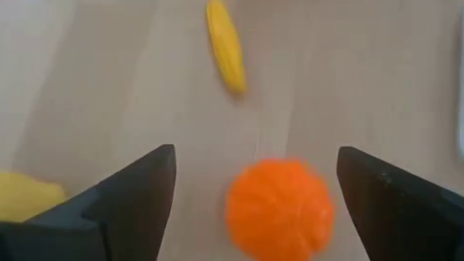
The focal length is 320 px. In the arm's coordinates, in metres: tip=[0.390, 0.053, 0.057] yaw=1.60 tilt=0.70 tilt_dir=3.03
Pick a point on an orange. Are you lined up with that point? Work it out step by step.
Orange: at (281, 213)
Where the gripper would land if it went straight down: (236, 182)
Offset right in the image ≈ 0.019 m
Offset up in the image ≈ -0.014 m
Image right, in the arm's axes = (cos(yaw), sin(yaw)) = (cos(1.60), sin(1.60)) = (-0.029, 1.000)
Image up, in the arm's axes = (-sin(yaw), cos(yaw)) = (-1.000, -0.029)
Move = offset right × image right + offset up × image up = 0.019 × (-0.029, 1.000) + (-0.014) × (-1.000, -0.029) = (0.013, 0.019) m
Goal = tip + move = (0.390, 0.053) + (0.013, 0.019) = (0.403, 0.072) m
Distance to move = √(0.013² + 0.019²) = 0.023 m
Lined up (within 0.02 m)? 0.023 ≥ 0.02, so no
